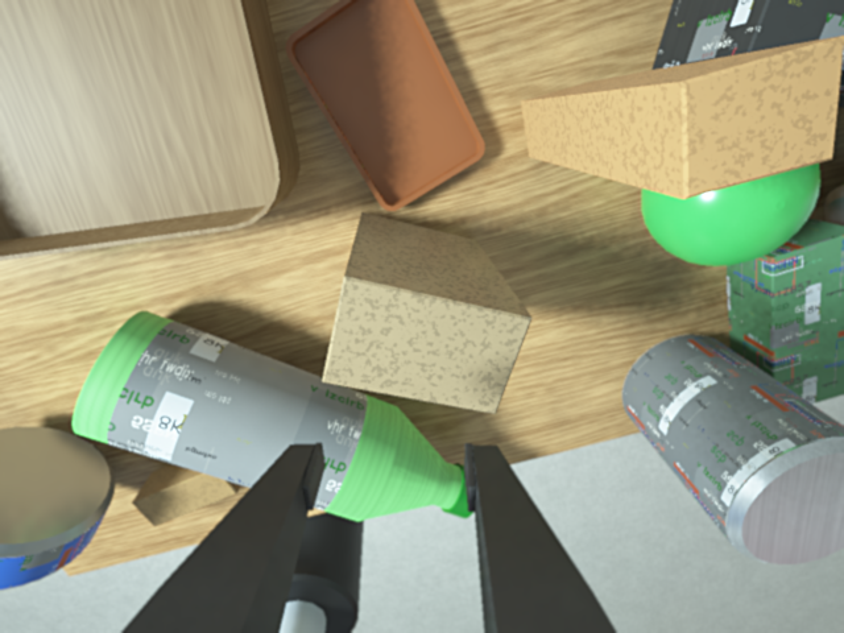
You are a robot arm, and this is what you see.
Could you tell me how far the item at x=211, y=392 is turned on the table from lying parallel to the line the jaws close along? 28 degrees
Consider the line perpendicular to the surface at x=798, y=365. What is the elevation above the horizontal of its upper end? 90 degrees
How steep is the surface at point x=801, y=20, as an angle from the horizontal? 0 degrees
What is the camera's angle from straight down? 24 degrees
